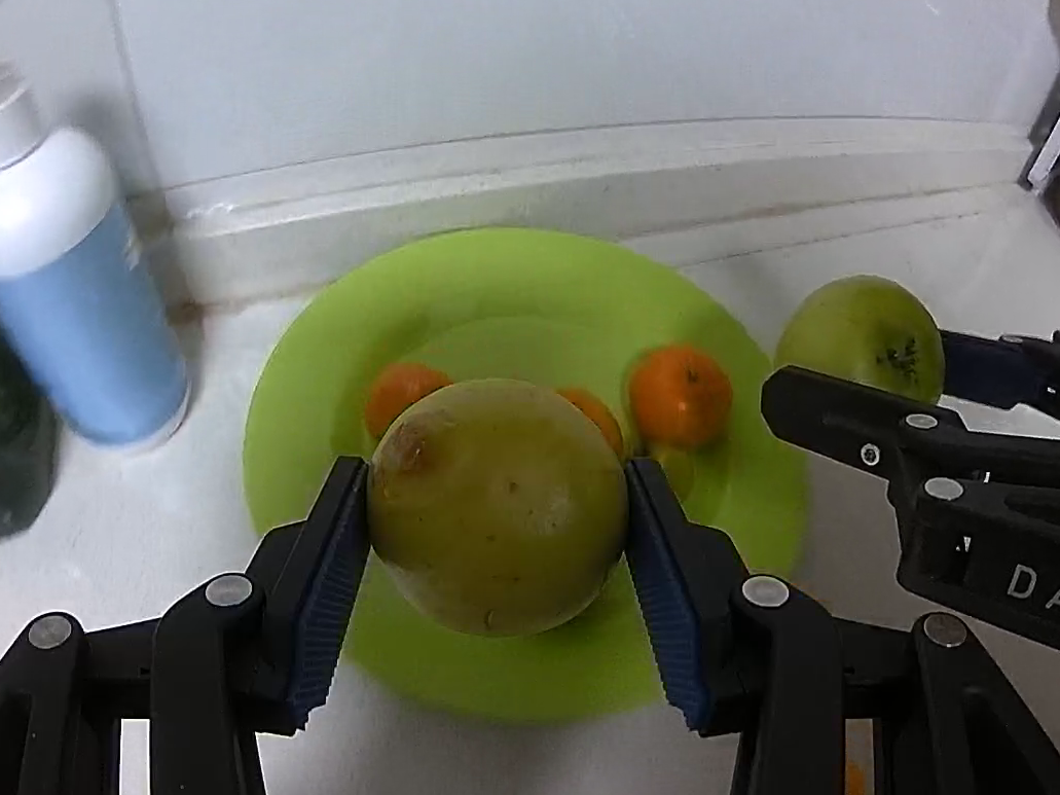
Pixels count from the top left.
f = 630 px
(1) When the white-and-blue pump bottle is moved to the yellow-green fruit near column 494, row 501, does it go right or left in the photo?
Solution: Right
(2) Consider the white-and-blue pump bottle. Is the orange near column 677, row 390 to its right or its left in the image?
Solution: Right
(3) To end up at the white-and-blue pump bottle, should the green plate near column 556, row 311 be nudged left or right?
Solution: Left
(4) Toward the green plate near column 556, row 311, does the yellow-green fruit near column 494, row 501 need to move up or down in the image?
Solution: Up
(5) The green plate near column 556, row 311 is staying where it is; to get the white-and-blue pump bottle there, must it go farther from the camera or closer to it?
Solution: Farther
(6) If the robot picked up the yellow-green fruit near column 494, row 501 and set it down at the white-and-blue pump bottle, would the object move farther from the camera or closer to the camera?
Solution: Farther
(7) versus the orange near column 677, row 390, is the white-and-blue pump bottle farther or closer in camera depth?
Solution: Closer
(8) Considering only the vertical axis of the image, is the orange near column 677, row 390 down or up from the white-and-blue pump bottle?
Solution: Down
